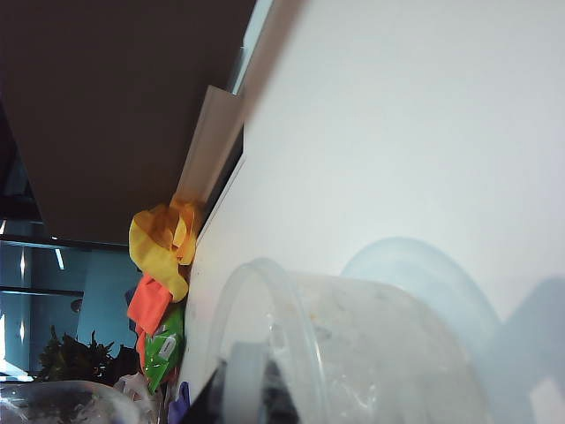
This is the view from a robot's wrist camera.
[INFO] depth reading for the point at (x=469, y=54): 17.7 cm
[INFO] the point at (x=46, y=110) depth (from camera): 64.1 cm
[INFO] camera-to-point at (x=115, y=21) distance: 50.2 cm
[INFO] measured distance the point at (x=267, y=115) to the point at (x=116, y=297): 286.9 cm
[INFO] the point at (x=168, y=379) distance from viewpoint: 84.1 cm
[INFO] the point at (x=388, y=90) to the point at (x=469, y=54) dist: 6.0 cm
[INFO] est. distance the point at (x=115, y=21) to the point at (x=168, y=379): 67.9 cm
